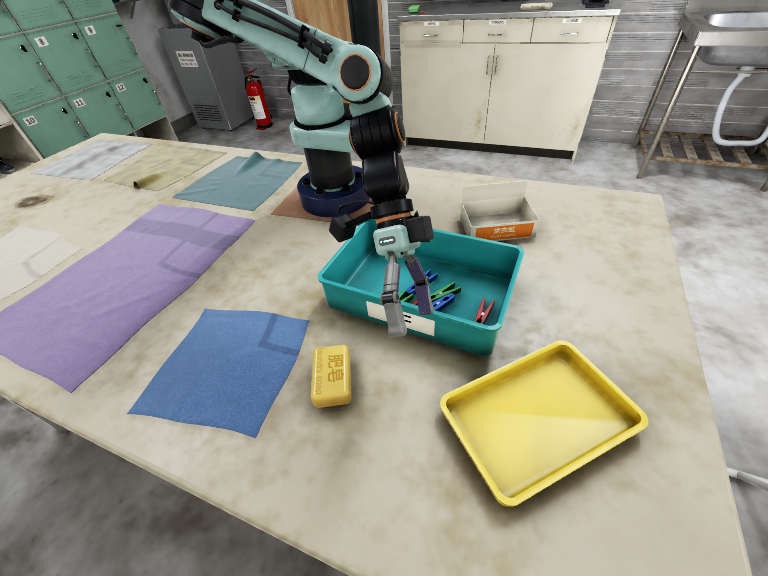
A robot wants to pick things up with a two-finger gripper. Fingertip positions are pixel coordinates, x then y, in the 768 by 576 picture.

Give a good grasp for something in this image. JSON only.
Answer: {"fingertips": [[307, 382], [358, 375]]}

